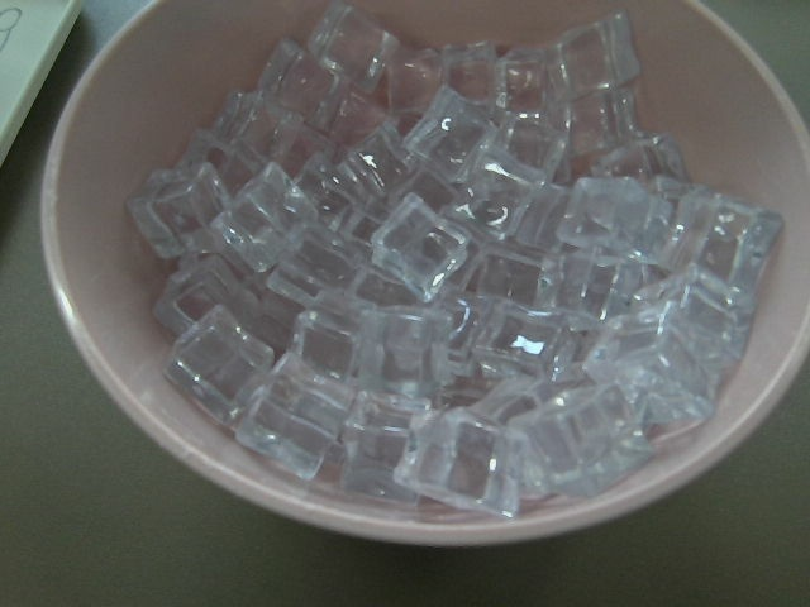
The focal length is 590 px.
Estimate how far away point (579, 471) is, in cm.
14.0
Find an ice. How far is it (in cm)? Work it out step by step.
Position in the image: (218, 359)
Opposite edges: (184, 333), (248, 388)
Span in pixels = sqrt((248 - 184)^2 + (388 - 333)^2) = 84 px
Actual span ≈ 2.5 cm
Distance from the camera = focal length * actual span / span in pixels = 590 * 2.5 / 84 = 17.6 cm
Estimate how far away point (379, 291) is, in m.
0.194
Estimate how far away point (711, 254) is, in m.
0.164
